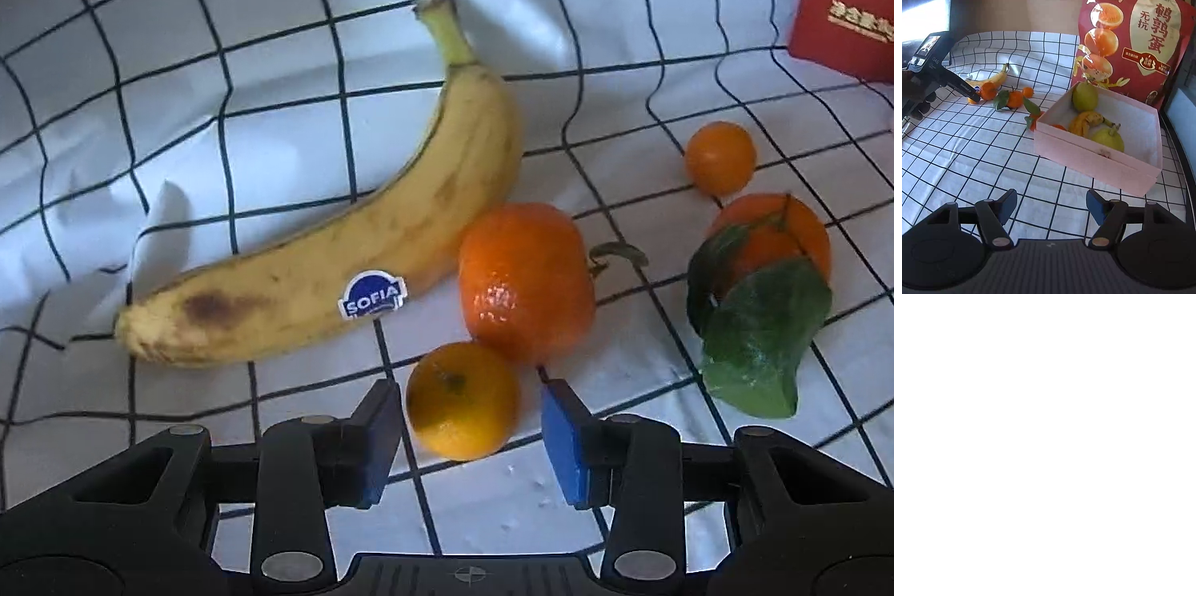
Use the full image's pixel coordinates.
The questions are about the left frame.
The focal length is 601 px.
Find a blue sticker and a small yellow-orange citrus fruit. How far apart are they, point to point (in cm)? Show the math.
Blue sticker: pixel (373, 296), depth ≈ 18.5 cm
Small yellow-orange citrus fruit: pixel (464, 400), depth ≈ 15.4 cm
Offset in the image plane ≈ 3.8 cm
Depth offset = 18.5 - 15.4 = 3.1 cm
Distance = sqrt(offset in the image plane^2 + depth offset^2) = sqrt(3.8^2 + 3.1^2) = 4.9 cm
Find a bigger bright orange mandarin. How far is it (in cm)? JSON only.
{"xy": [526, 282], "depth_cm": 16.3}
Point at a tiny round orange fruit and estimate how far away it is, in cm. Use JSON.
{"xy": [720, 157], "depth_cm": 21.4}
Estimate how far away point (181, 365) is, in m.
0.179
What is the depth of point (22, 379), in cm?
16.2
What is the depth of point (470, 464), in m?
0.171
